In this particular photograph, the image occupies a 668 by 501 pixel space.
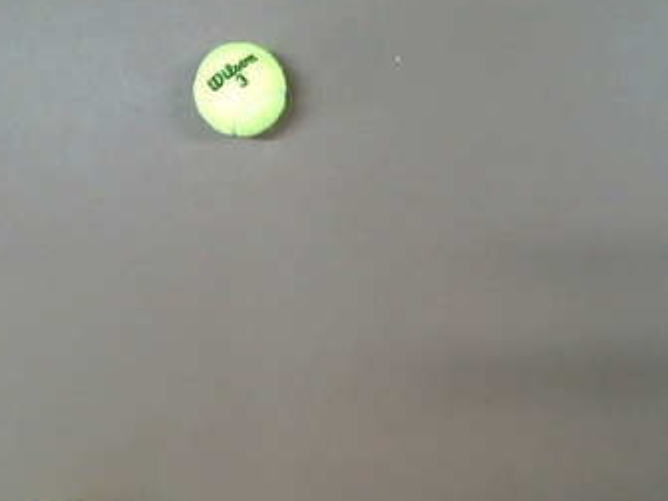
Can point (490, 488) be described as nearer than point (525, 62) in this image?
No

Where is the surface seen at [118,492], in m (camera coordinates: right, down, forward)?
(-0.193, 0.216, 0.668)

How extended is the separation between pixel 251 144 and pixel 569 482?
0.391 metres

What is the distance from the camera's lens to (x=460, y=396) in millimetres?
648

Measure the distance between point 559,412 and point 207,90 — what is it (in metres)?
0.387

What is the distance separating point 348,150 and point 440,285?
133 mm

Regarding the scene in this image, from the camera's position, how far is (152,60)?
621 millimetres

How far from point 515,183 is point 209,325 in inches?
10.87

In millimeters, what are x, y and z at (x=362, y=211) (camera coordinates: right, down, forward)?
(23, -31, 631)

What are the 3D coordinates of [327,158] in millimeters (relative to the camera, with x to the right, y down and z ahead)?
(-6, -73, 627)

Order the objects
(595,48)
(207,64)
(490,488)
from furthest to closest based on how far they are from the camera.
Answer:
1. (490,488)
2. (595,48)
3. (207,64)

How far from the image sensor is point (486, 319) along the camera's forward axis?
0.639 metres

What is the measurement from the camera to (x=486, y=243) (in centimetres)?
63.2

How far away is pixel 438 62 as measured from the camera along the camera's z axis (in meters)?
0.615

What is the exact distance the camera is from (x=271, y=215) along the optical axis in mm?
634

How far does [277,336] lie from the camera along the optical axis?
64.6 cm

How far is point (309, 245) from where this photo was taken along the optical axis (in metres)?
0.636

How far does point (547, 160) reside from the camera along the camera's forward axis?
2.041ft

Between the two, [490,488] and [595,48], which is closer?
[595,48]

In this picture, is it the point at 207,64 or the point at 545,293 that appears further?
the point at 545,293

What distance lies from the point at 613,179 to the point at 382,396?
0.837 feet

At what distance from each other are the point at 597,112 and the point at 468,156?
0.342ft

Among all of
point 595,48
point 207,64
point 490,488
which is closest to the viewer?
point 207,64
